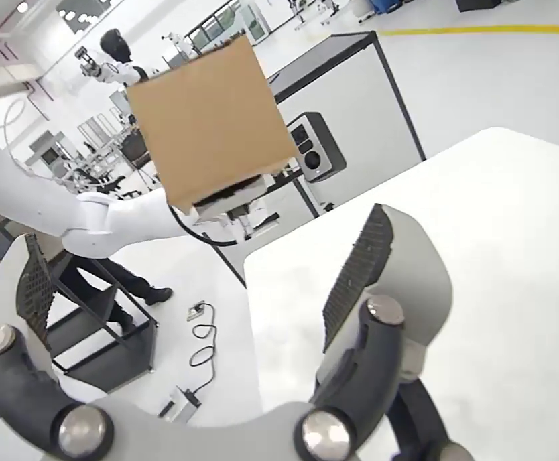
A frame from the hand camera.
| estimated depth of the point at (429, 104) | 240 cm. |
| depth reading for the point at (232, 22) | 573 cm. |
| the point at (183, 350) observed depth | 174 cm. |
| Euclidean the point at (34, 300)–the point at (429, 104) | 272 cm. |
| far object the point at (15, 61) vs the point at (34, 300) | The point at (15, 61). |
| Euclidean distance the point at (63, 4) to the point at (183, 350) | 671 cm. |
| estimated depth of the point at (544, 273) | 45 cm. |
